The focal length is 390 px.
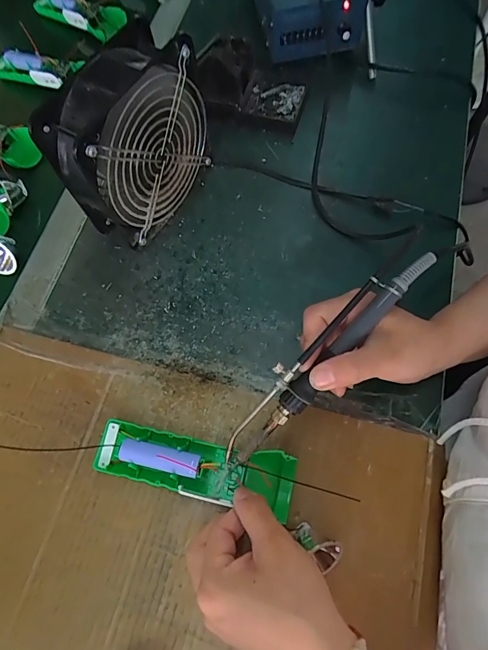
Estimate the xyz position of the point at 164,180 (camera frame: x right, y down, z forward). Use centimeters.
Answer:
(-7.5, -13.6, 36.1)

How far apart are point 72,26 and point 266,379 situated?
466 mm

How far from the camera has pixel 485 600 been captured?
0.22 meters

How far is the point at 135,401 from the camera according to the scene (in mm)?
343

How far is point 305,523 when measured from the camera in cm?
29.3

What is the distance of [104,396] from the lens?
34.6 centimetres

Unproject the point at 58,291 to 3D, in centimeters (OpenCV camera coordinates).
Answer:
(-18.4, -3.3, 38.3)

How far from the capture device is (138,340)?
369mm

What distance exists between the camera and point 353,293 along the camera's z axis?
278 mm

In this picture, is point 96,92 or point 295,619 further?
point 96,92

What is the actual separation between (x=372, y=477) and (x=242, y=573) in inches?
5.39

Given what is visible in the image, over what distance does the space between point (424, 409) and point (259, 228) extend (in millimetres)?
236

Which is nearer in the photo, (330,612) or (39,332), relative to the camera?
(330,612)

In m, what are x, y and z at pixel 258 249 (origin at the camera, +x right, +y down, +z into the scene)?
(0.015, -0.078, 0.397)

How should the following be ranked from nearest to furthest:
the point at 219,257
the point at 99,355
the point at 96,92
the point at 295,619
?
the point at 295,619, the point at 96,92, the point at 99,355, the point at 219,257

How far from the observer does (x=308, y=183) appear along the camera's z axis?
40.8 centimetres

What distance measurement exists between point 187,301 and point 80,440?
0.16 metres

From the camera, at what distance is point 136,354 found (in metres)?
0.36

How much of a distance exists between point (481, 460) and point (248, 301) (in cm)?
22.7

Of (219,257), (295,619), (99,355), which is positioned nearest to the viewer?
(295,619)

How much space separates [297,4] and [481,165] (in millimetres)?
819

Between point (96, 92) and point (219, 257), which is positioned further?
point (219, 257)

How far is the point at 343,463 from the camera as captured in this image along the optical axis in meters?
0.32
